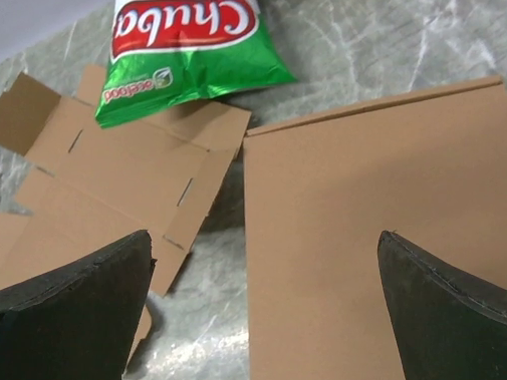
Checking alignment with the cardboard box at pixel <427, 166>: does the arm go left or right?
Answer:
Right.
Along the gripper's pointing direction, how far is the fingertip plane from the cardboard box at pixel <427, 166>?
Answer:
Approximately 9.2 centimetres.
